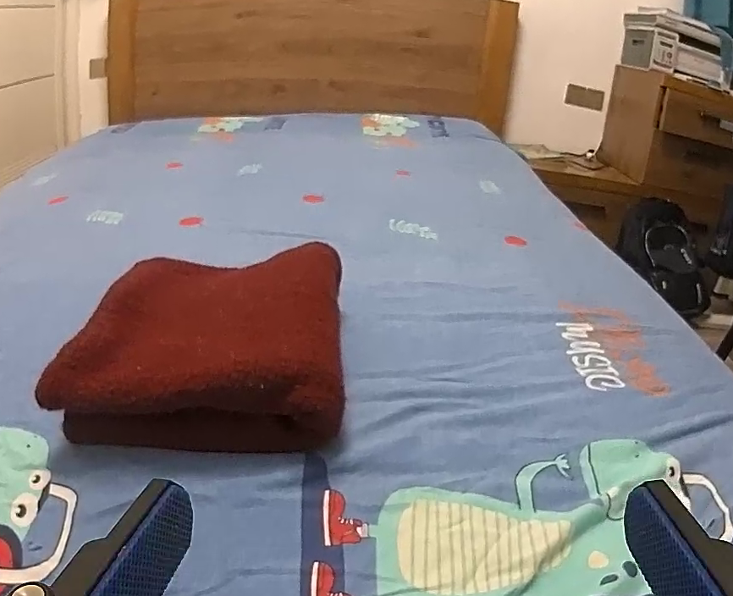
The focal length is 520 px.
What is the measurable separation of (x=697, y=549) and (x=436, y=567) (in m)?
0.296

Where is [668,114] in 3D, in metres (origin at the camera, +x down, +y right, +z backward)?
(-0.664, 1.041, -1.556)

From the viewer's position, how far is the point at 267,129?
165.5 cm

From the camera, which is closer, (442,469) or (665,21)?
(442,469)

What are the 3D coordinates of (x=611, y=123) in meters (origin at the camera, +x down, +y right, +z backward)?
(-0.746, 1.005, -1.951)

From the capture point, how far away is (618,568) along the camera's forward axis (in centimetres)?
31.8

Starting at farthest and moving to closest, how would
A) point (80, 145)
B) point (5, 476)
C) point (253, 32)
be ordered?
point (253, 32)
point (80, 145)
point (5, 476)

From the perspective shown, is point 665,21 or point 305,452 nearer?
point 305,452

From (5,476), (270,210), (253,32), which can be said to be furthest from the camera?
(253,32)

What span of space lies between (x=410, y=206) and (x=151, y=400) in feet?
2.379

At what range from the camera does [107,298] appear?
45.5cm

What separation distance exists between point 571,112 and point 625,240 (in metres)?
0.635

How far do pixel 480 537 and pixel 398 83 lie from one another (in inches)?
73.71

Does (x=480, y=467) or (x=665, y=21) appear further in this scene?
(x=665, y=21)

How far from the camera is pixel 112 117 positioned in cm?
194.6

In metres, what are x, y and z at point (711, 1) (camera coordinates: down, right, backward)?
(-1.292, 1.410, -1.610)

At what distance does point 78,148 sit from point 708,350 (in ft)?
5.669

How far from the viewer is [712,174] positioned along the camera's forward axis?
166.8 centimetres

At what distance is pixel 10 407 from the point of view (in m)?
0.436

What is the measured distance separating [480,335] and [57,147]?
6.977ft

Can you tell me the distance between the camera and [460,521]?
0.365m

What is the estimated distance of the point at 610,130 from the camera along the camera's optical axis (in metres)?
1.962

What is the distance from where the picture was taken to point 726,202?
150.5 cm
